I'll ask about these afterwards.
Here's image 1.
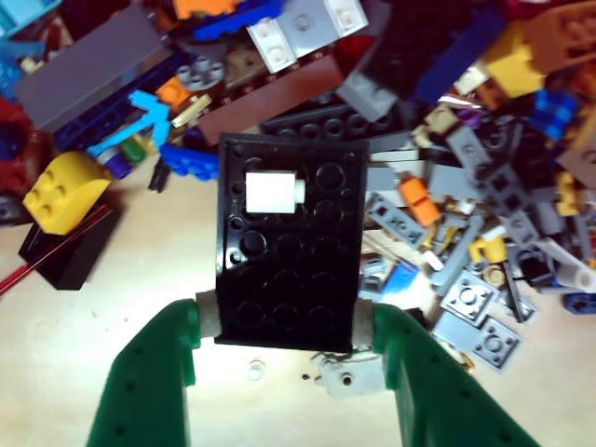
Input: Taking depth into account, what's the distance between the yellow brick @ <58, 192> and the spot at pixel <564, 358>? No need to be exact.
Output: 26 centimetres
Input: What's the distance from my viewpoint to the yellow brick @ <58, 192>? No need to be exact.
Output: 15 centimetres
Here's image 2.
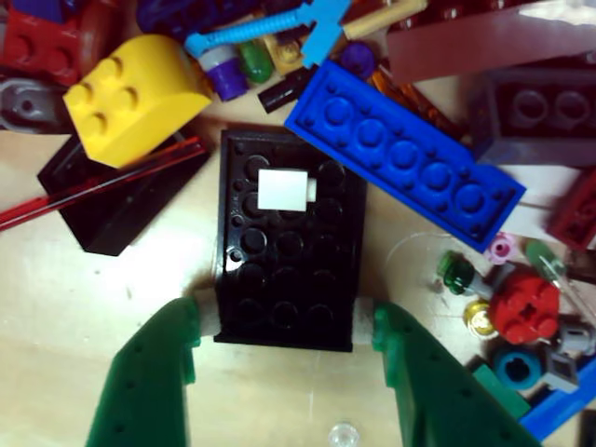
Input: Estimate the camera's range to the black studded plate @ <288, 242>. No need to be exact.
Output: 9 centimetres
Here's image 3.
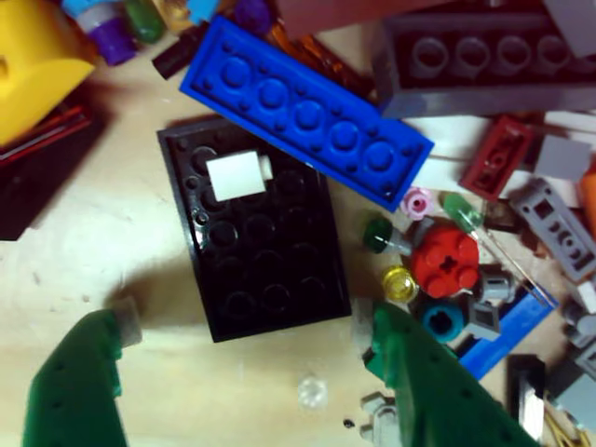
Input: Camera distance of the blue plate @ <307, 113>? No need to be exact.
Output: 9 centimetres
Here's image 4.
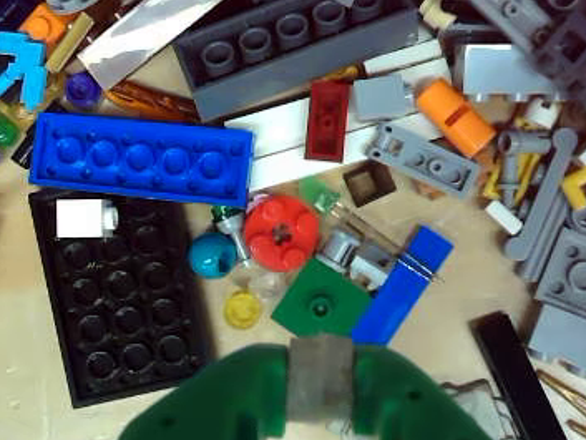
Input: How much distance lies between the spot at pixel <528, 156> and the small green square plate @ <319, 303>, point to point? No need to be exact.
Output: 7 centimetres
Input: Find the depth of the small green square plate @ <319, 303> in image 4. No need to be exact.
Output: 17 centimetres
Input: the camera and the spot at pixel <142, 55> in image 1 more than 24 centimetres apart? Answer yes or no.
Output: No
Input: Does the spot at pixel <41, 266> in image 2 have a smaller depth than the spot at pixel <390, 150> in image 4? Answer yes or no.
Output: Yes
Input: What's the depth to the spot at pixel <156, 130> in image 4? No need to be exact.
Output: 17 centimetres
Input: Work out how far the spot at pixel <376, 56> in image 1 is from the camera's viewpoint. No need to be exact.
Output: 14 centimetres
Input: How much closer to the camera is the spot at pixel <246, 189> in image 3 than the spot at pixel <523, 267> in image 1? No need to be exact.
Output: 7 centimetres
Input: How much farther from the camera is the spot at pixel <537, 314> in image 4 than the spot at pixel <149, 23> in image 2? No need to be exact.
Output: 9 centimetres
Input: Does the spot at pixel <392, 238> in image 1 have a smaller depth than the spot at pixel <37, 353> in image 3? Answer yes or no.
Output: No
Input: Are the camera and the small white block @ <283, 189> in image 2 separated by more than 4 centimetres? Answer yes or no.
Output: Yes
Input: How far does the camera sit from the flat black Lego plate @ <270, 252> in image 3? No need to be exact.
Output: 10 centimetres
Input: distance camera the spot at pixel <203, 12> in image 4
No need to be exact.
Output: 17 centimetres
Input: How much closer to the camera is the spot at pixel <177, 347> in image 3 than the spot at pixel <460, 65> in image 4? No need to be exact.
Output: 6 centimetres
